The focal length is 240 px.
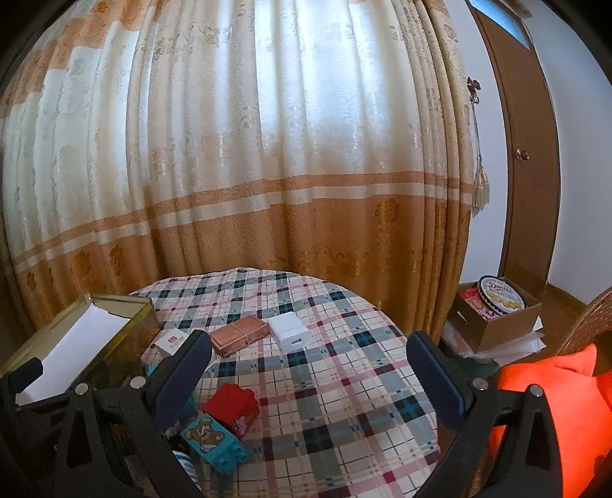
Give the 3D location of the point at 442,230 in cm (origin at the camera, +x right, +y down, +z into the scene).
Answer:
(39.2, -9.8, 60.4)

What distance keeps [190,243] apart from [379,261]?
54.1 cm

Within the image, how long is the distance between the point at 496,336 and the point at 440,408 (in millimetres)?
830

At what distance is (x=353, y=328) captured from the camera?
28.2 centimetres

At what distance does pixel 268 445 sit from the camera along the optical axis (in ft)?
0.484

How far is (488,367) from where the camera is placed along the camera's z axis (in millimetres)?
598

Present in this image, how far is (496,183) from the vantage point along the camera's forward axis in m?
0.761

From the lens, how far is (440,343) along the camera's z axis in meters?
0.781

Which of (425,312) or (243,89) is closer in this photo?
(243,89)

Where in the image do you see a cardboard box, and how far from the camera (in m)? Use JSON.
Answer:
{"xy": [497, 326], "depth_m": 0.585}

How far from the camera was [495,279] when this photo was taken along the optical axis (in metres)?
0.787

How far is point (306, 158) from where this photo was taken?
49.7 cm

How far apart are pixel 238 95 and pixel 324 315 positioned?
46.8 centimetres

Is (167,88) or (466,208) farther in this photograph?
(466,208)

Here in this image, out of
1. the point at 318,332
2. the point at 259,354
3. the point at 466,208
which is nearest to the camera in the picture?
the point at 259,354

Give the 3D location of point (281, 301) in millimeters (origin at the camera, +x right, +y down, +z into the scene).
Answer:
(-43, 59, 368)

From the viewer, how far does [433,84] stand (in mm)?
456

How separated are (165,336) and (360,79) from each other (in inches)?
28.21
